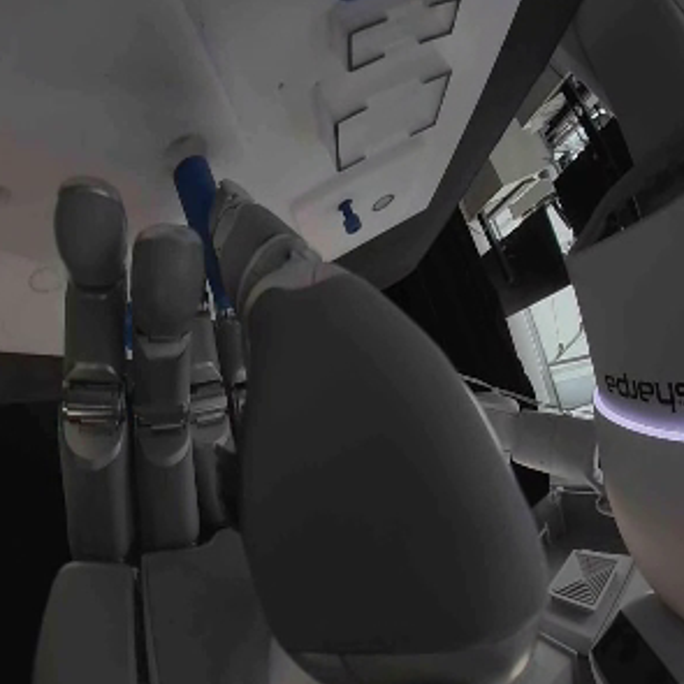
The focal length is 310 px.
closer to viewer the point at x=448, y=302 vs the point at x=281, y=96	point at x=281, y=96
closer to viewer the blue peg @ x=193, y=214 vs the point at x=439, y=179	blue peg @ x=193, y=214
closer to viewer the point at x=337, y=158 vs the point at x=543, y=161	point at x=337, y=158
